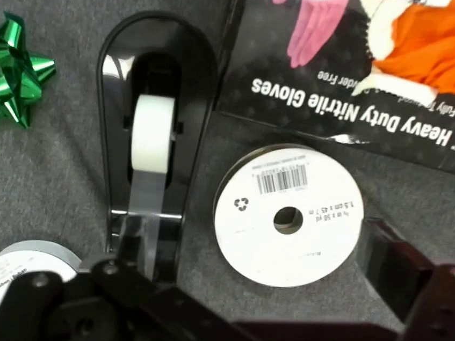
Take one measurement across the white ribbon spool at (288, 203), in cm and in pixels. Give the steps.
Physical span: about 10.3 cm
Edge pixels: (285, 287), (291, 143)
Apparent span = sqrt((291 - 285)^2 + (287 - 143)^2) = 144 px
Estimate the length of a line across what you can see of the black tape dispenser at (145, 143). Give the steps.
Physical span: about 5.5 cm
Edge pixels: (100, 134), (199, 155)
Apparent span = sqrt((199 - 100)^2 + (155 - 134)^2) = 101 px
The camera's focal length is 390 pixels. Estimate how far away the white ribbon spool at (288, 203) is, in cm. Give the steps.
Distance = focal length * physical span / apparent span = 390 * 10.3 / 144 = 27.9 cm
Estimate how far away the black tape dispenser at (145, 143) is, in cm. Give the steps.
Distance = focal length * physical span / apparent span = 390 * 5.5 / 101 = 21.2 cm
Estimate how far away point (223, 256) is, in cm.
29.6
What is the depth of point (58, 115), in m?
0.267
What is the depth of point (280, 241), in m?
0.272
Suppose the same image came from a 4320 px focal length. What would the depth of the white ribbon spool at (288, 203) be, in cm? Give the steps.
Distance = focal length * physical span / apparent span = 4320 * 10.3 / 144 = 309.0 cm
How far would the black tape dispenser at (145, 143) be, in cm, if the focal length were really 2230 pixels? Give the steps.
Distance = focal length * physical span / apparent span = 2230 * 5.5 / 101 = 121.4 cm
